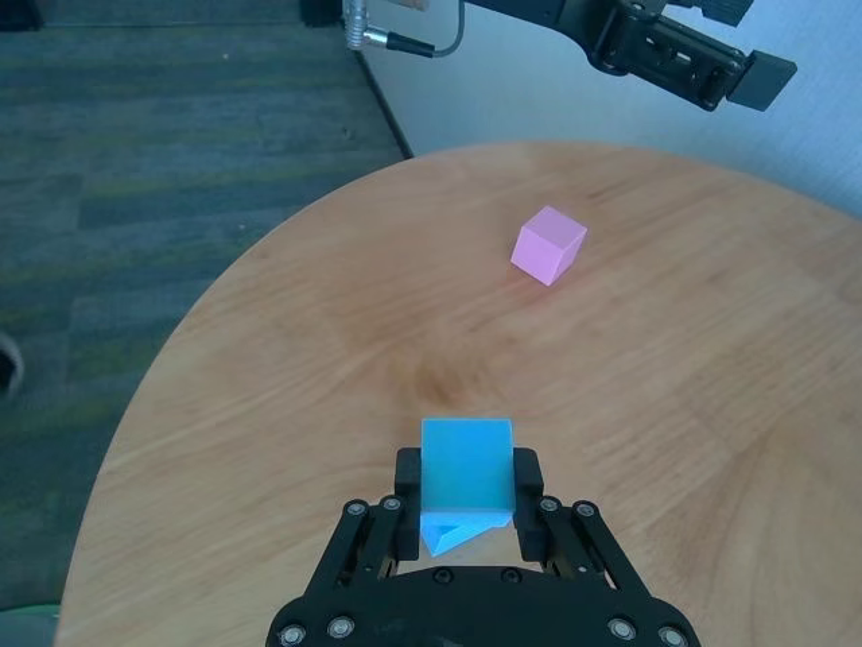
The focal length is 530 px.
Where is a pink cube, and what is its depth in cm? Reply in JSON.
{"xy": [552, 236], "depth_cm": 31.5}
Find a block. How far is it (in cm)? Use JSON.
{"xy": [468, 471], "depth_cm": 16.9}
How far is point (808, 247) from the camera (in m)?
0.388
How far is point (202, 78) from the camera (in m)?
1.796
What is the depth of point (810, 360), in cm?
32.0
